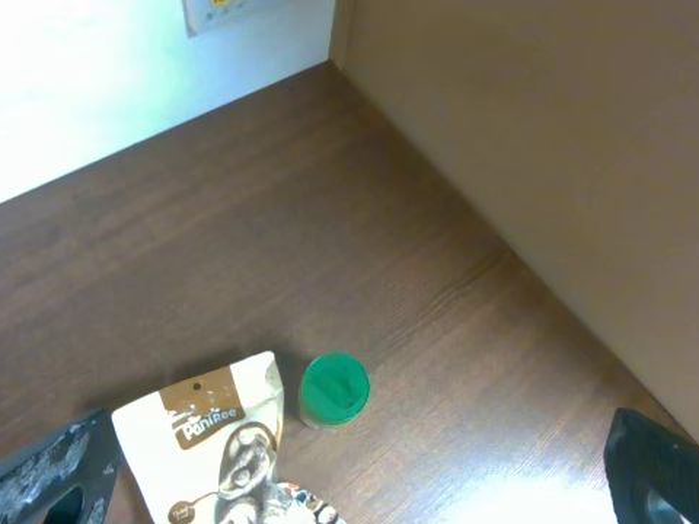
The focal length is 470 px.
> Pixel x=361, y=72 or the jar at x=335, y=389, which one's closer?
The jar at x=335, y=389.
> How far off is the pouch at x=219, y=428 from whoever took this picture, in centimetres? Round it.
47 centimetres.
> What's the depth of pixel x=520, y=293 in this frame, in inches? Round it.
25 inches.
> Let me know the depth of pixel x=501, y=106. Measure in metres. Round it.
0.55 metres.
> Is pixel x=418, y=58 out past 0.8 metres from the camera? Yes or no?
No.
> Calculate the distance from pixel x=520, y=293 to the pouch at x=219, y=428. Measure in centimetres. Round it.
41 centimetres.
